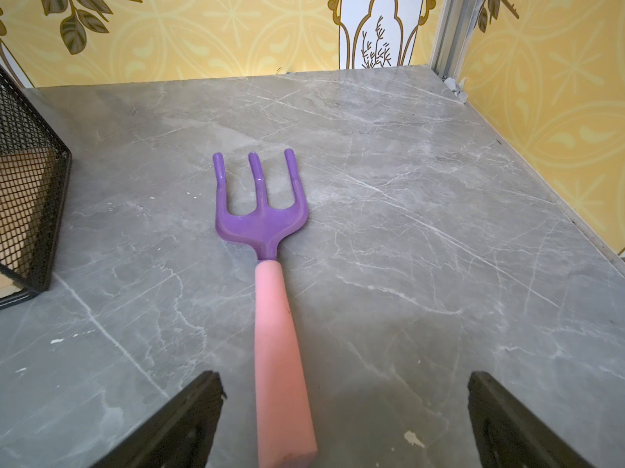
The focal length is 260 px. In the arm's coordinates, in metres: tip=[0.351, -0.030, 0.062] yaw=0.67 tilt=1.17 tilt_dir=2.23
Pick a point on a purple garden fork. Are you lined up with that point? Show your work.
Purple garden fork: at (261, 210)
Spot straight below the gripper: (337, 413)
Gap right in the picture ≈ -0.064 m
Gap up in the picture ≈ 0.131 m
Picture right, in the arm's axes = (cos(yaw), sin(yaw)) = (cos(0.67), sin(0.67)) = (0.784, 0.621)
Picture up, in the arm's axes = (-sin(yaw), cos(yaw)) = (-0.621, 0.784)
Move = gap right * picture right + gap up * picture up = -0.064 * (0.784, 0.621) + 0.131 * (-0.621, 0.784) = (-0.132, 0.063) m
New position = tip + move = (0.351, -0.030) + (-0.132, 0.063) = (0.219, 0.033) m
Distance to move = sqrt((-0.132)^2 + 0.063^2) = 0.146 m
Lined up (within 0.02 m)? 0.146 >= 0.02, so no
